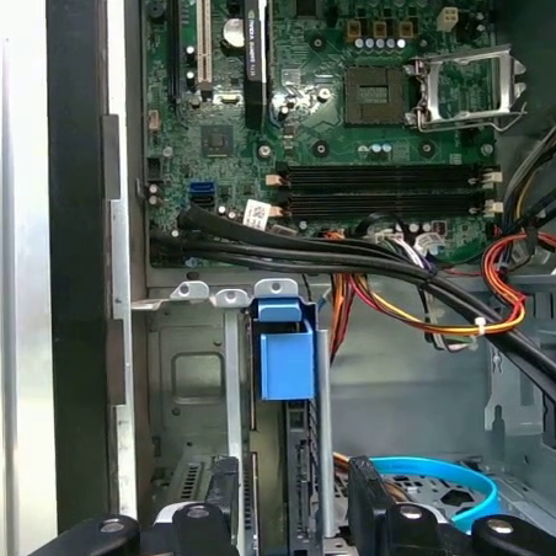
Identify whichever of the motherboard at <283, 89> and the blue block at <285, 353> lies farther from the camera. the motherboard
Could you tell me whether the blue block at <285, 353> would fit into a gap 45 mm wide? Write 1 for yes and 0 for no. 1
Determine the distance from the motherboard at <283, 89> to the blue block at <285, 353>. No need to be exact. approx. 0.22 m
